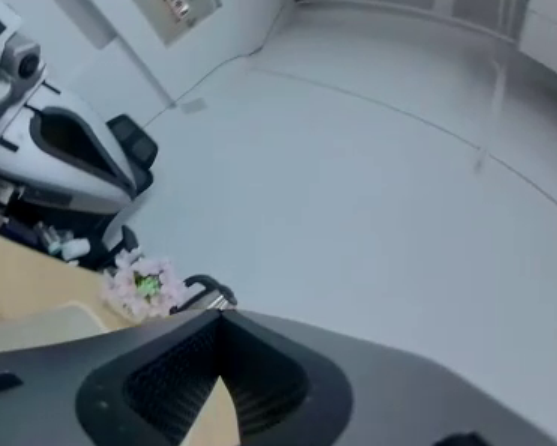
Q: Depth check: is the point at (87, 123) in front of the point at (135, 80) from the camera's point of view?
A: Yes
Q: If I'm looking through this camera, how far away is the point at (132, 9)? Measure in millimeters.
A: Maybe 807 millimetres.
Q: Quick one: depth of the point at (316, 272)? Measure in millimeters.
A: Around 876 millimetres.
